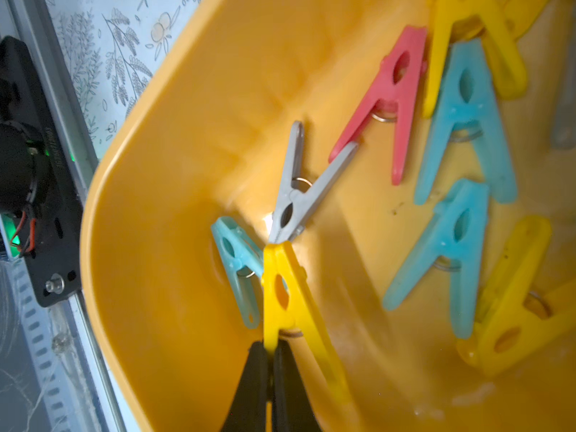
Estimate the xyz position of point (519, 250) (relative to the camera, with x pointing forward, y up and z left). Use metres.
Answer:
(0.096, -0.012, -0.085)

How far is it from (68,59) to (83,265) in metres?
0.18

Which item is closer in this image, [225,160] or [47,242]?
[225,160]

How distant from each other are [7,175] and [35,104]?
0.06 meters

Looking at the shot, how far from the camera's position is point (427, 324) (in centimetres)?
11.0

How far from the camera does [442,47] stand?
95mm

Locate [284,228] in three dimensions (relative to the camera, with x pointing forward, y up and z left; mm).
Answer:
(115, -6, 2)

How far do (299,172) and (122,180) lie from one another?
75 mm

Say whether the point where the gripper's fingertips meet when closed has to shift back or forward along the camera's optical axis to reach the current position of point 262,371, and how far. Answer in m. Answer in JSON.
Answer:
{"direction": "back", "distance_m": 0.019}

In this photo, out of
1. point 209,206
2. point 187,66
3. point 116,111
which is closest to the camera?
point 187,66

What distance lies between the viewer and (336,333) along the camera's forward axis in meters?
0.12

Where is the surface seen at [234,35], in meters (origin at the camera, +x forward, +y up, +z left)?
(0.073, 0.052, 0.017)

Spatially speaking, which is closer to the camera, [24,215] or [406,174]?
[406,174]

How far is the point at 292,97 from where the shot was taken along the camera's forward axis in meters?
0.11

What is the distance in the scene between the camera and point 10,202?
0.498ft

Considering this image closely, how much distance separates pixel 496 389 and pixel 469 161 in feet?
0.28

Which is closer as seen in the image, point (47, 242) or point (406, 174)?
point (406, 174)

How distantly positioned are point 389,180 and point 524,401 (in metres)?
0.09

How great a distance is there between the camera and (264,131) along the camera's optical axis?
0.11m

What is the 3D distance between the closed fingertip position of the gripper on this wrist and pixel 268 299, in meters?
0.03

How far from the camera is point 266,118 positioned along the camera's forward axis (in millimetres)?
110

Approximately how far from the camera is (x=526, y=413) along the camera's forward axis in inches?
3.84

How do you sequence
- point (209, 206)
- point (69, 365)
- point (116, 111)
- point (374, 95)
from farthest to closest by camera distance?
point (69, 365) > point (116, 111) > point (209, 206) > point (374, 95)

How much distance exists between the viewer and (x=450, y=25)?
0.09m

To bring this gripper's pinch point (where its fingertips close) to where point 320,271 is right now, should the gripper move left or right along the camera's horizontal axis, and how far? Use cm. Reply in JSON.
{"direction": "right", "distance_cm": 2.3}

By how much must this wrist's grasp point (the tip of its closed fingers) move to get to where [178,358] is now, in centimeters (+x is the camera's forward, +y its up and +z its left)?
(0.5, -0.6, 4.0)
